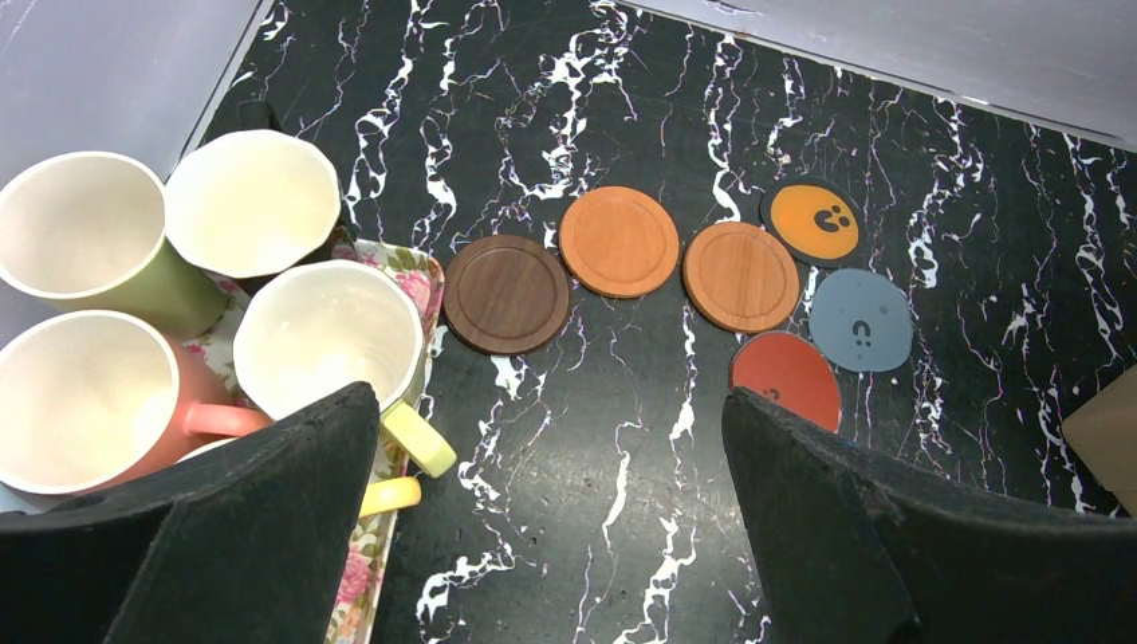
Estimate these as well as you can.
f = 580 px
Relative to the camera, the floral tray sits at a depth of 16 in.
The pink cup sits 13 in from the camera.
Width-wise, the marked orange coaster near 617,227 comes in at 4 in.
